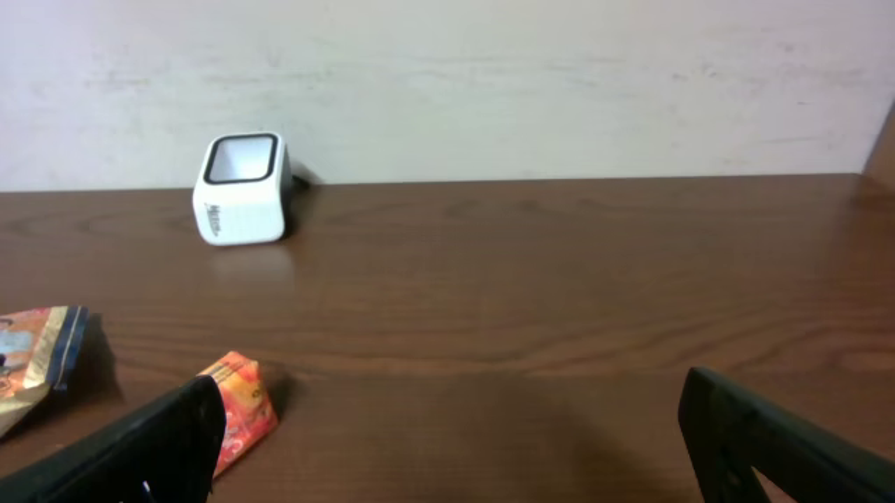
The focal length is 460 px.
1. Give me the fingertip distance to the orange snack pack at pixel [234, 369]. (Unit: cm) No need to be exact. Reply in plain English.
The orange snack pack at pixel [234, 369] is 20 cm away.
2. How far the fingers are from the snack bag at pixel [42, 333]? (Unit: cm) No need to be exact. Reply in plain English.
35 cm in a straight line.
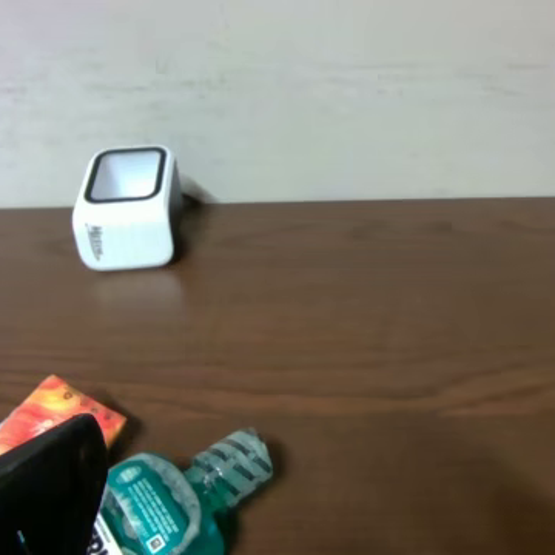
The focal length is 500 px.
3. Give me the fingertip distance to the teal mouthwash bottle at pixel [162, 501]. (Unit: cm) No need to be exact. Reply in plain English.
The teal mouthwash bottle at pixel [162, 501] is 17 cm away.
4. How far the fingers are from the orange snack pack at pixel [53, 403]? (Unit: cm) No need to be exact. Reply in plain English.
25 cm in a straight line.
